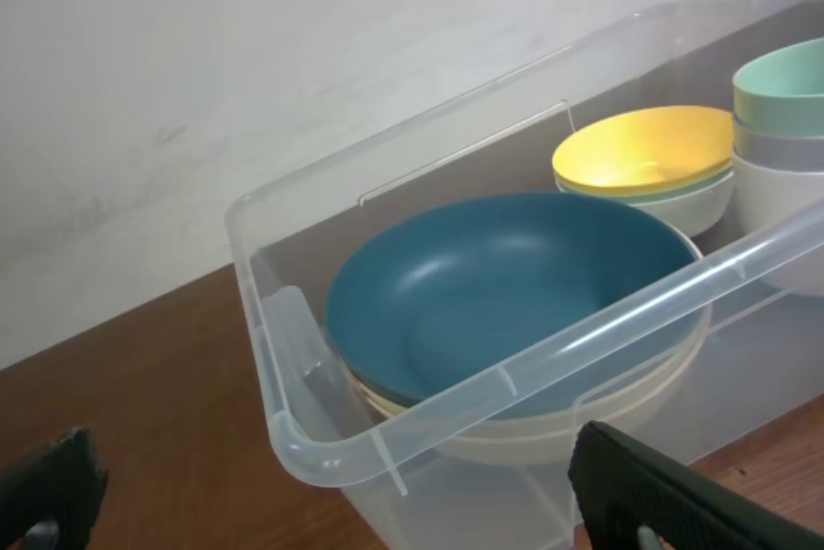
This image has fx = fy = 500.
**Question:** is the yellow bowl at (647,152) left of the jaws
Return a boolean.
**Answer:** False

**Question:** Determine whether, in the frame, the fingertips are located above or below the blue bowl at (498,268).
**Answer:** Below

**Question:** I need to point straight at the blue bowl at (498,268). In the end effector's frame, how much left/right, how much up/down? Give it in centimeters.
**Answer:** Right: 11.4 cm; down: 8.1 cm

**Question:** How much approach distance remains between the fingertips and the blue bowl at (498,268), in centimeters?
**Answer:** 25.5 cm

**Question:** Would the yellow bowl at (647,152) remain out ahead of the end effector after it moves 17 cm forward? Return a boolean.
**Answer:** True

